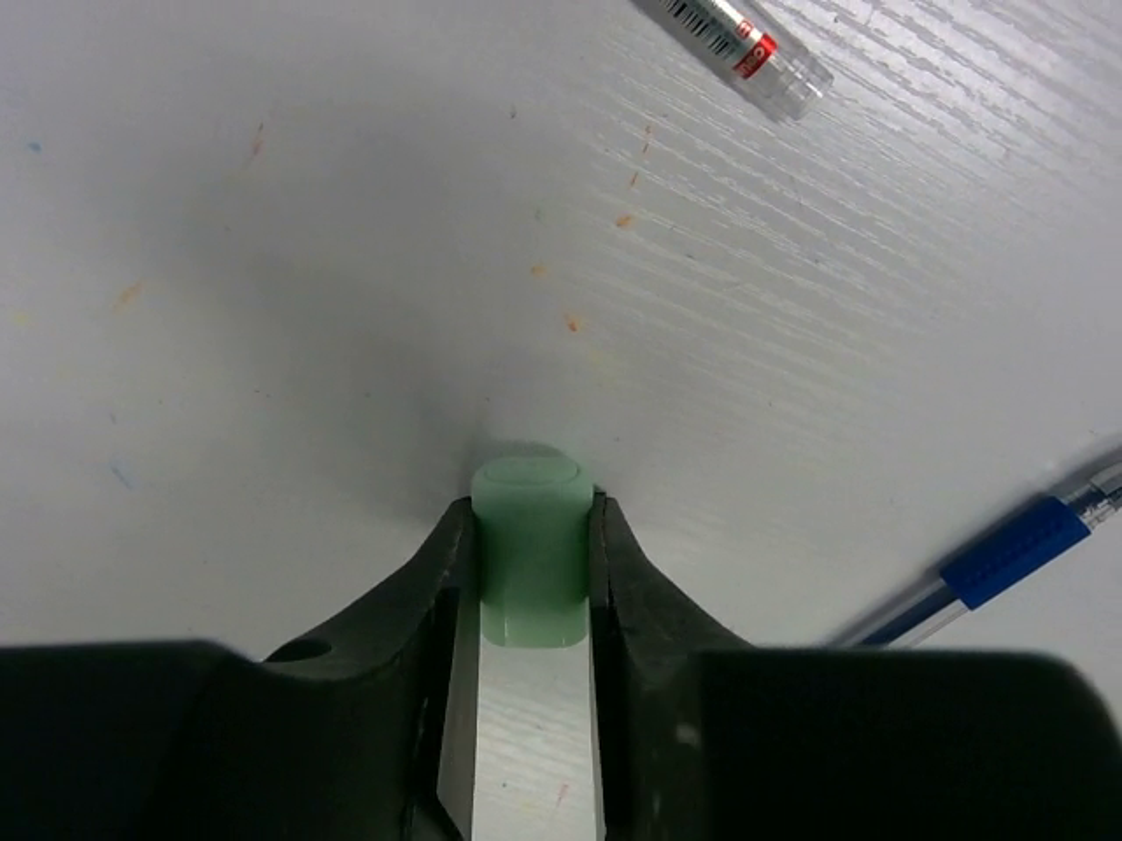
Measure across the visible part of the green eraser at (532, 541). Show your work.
True span: about 3.8 cm
Endpoints: (532, 456), (532, 647)
Span in the image = 647 - 456 = 191 px
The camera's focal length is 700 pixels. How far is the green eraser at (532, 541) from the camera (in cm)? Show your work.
Distance = focal length * true span / span in the image = 700 * 3.8 / 191 = 13.9 cm
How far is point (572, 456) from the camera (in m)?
0.144
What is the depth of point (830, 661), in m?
0.033
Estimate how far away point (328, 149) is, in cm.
11.8
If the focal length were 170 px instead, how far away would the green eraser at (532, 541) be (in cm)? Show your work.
Distance = focal length * true span / span in the image = 170 * 3.8 / 191 = 3.4 cm
